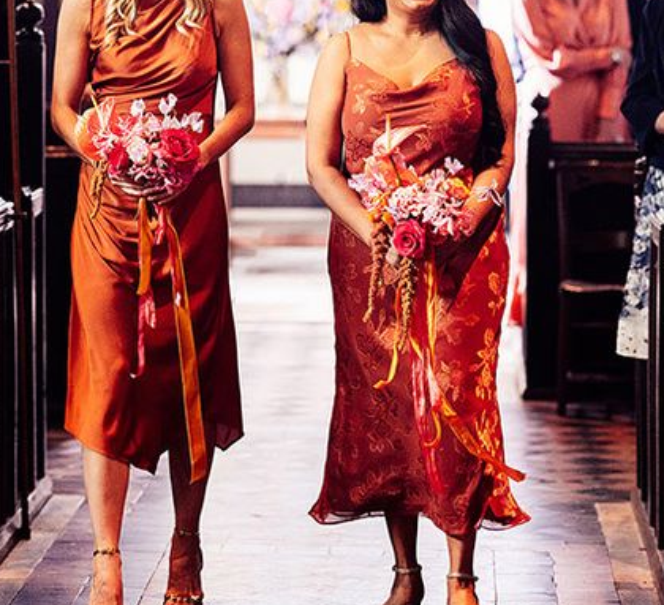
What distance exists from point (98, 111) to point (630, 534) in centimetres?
222

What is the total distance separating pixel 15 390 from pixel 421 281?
1.62 metres

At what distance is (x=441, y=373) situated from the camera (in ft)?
17.0

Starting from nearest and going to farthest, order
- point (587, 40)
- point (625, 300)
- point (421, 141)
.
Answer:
point (421, 141)
point (625, 300)
point (587, 40)

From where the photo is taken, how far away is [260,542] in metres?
6.35

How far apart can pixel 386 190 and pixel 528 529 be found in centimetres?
178

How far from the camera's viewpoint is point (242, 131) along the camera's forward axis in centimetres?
529

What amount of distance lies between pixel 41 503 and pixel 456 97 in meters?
2.27

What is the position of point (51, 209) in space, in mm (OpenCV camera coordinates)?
(-1036, -344, 8146)

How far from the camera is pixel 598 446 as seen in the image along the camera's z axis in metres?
7.86

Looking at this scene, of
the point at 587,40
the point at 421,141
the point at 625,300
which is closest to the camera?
the point at 421,141

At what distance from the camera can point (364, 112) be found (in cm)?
524

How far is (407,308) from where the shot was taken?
5.19m

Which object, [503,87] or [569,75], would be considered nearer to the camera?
[503,87]

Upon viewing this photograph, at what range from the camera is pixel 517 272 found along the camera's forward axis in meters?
10.2

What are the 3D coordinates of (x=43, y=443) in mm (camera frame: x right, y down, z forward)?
(-902, 439, 6933)

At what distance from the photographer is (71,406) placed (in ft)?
17.8

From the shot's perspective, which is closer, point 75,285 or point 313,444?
point 75,285

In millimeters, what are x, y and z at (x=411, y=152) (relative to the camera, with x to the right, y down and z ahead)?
(189, -355, 5211)

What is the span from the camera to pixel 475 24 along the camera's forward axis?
5271 mm

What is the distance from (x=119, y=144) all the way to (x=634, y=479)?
108 inches

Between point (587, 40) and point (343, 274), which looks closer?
point (343, 274)

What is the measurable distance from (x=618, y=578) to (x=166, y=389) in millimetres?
1388
